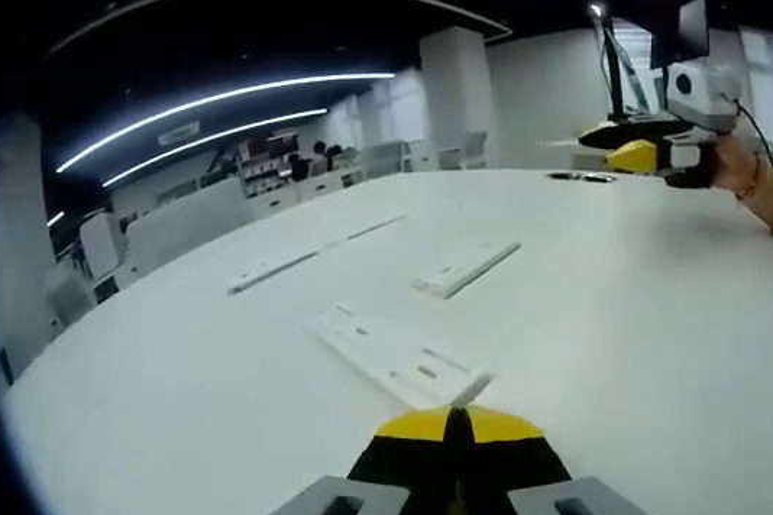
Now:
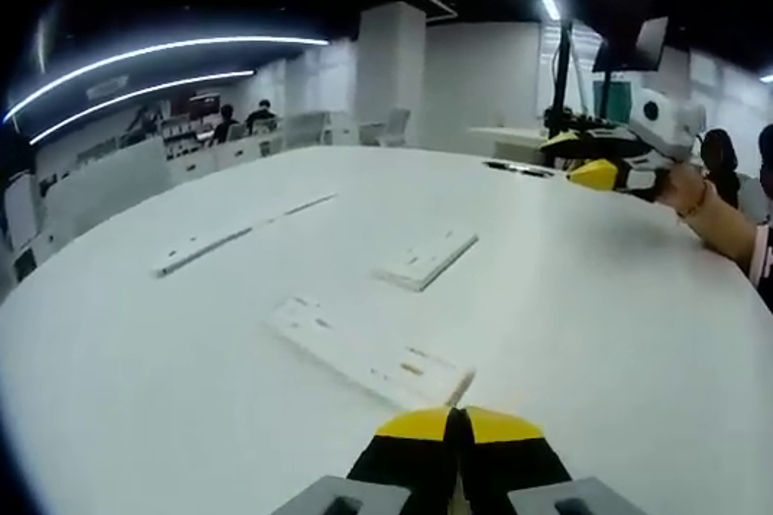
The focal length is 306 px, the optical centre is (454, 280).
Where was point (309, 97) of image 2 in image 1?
[384, 129]
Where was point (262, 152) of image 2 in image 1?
[344, 185]
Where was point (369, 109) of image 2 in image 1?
[445, 134]
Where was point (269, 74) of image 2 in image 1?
[343, 110]
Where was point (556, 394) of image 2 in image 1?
[559, 396]
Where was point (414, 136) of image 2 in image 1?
[494, 158]
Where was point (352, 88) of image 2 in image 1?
[425, 116]
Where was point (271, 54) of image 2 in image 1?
[340, 91]
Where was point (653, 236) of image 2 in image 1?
[715, 229]
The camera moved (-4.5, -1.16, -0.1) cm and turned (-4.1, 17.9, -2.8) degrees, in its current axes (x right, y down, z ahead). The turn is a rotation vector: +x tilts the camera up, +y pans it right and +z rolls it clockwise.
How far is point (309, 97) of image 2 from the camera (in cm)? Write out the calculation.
Same point in image 1: (384, 129)
Lens distortion: too large to triangulate
Depth by eye ~ 396.5 cm
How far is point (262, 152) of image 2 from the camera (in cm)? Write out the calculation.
Same point in image 1: (344, 185)
Lens distortion: too large to triangulate
Depth by eye ~ 212.8 cm
